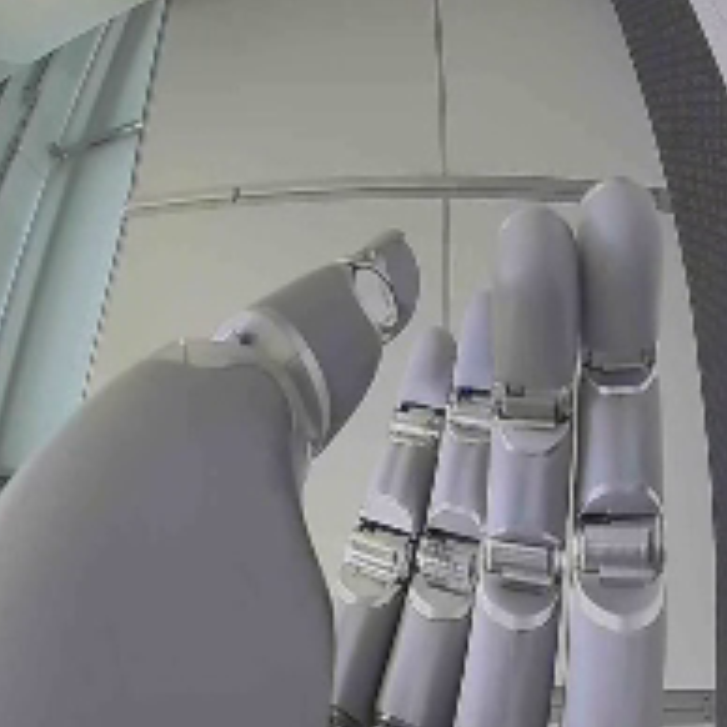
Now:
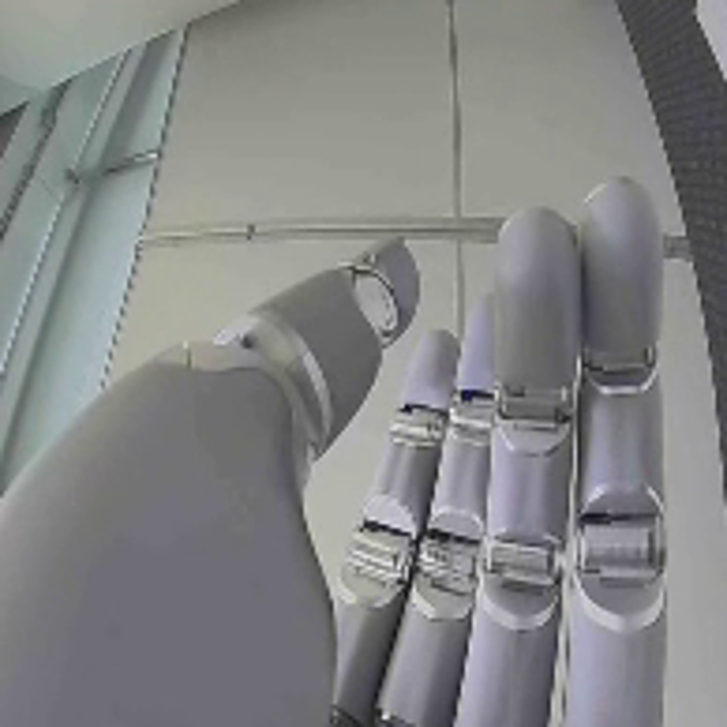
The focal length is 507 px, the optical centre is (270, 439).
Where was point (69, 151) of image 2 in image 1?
[52, 126]
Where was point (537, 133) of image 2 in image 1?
[521, 88]
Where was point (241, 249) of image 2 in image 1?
[227, 214]
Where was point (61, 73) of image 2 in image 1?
[42, 47]
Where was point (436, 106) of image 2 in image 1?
[419, 65]
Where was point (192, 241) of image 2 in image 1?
[178, 208]
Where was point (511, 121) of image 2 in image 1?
[495, 78]
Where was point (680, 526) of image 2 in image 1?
[670, 475]
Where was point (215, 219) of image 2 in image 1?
[200, 185]
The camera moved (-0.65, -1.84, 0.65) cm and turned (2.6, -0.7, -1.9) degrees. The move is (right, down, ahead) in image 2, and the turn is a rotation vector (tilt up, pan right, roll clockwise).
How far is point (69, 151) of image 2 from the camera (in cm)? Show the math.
Match in image 1: (52, 126)
Lens distortion: too large to triangulate
Estimated depth ~ 220.6 cm
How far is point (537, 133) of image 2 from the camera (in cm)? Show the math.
Match in image 1: (521, 88)
Lens distortion: too large to triangulate
Estimated depth ~ 120.3 cm
